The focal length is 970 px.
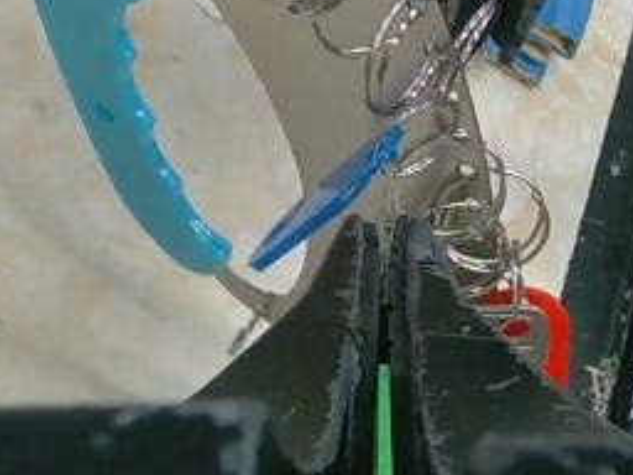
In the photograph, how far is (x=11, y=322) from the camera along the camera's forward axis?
32.7 cm

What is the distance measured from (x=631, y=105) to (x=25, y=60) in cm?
30.0

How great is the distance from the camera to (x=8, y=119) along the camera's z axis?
35.5 cm

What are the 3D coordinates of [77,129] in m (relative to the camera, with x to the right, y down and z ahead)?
(-0.088, -0.040, 0.362)

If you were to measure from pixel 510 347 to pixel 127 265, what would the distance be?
266mm

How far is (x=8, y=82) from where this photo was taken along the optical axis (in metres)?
0.360

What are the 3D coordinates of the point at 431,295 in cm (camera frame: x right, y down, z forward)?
(1.3, 0.6, 11.0)

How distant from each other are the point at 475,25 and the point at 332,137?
3.6 cm

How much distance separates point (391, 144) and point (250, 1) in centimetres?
4.2

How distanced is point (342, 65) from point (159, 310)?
0.612 ft

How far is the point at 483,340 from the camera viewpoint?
97 millimetres

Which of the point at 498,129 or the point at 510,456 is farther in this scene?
the point at 498,129

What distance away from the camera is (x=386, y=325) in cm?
10.6

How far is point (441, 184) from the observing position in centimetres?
17.4

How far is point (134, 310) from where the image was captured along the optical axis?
34.2 centimetres

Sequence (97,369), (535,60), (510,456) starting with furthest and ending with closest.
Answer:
(535,60) → (97,369) → (510,456)

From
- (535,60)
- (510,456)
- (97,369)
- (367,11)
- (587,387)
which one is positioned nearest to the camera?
(510,456)

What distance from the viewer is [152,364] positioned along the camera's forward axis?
13.26 inches

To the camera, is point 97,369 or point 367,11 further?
point 97,369

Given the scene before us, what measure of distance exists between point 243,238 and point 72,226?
6.2 cm

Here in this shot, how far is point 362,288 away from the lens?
0.374 feet

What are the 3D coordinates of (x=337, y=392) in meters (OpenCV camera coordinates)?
(0.002, 0.013, 0.085)

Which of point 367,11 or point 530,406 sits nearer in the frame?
point 530,406
